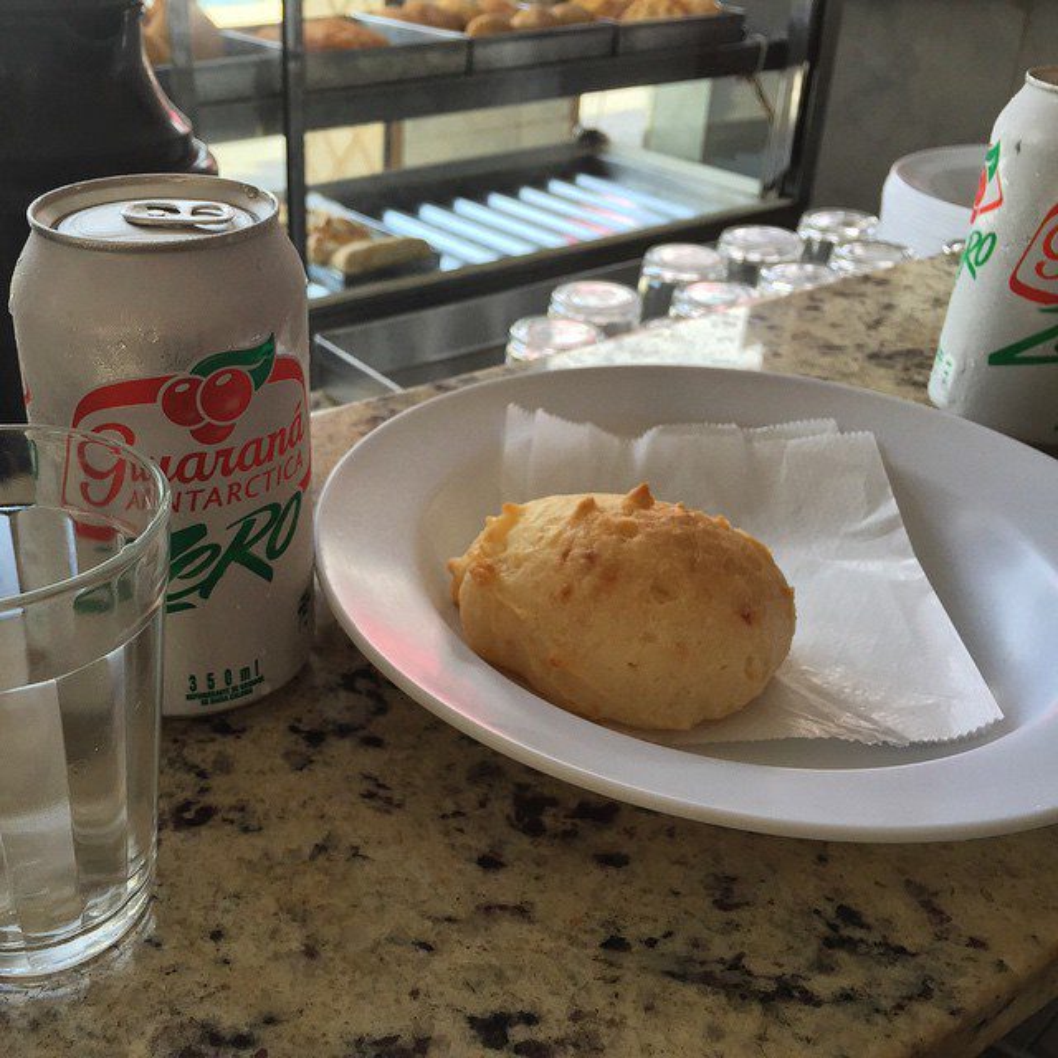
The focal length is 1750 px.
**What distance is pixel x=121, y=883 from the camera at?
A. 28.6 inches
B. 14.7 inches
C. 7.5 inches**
B. 14.7 inches

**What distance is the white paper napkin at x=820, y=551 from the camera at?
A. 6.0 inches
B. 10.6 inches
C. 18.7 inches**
C. 18.7 inches

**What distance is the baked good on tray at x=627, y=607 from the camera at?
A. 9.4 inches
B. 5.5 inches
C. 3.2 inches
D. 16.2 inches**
D. 16.2 inches

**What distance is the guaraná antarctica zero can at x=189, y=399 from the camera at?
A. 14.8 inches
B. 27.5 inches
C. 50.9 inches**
A. 14.8 inches

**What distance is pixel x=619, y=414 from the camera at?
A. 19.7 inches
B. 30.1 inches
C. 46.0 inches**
A. 19.7 inches

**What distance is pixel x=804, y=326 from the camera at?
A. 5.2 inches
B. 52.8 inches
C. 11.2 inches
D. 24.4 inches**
D. 24.4 inches

